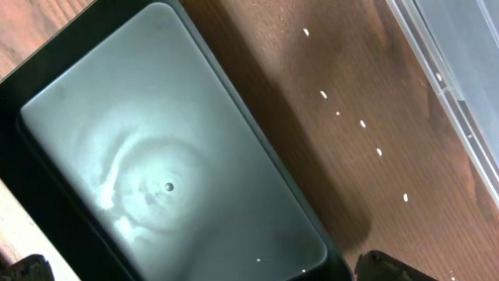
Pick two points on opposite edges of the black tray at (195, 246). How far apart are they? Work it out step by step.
Real span ~ 18.6 cm
Opposite edges: (60, 252), (257, 125)
Span in the image = sqrt((257 - 60)**2 + (252 - 125)**2) = 234 px
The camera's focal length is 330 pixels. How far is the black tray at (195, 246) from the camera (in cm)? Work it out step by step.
Depth = focal length * real span / span in the image = 330 * 18.6 / 234 = 26.2 cm
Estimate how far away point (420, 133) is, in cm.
24.0
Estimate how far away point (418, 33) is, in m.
0.22
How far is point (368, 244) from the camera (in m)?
0.27
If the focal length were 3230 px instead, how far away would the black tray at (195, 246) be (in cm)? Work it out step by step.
Depth = focal length * real span / span in the image = 3230 * 18.6 / 234 = 256.7 cm
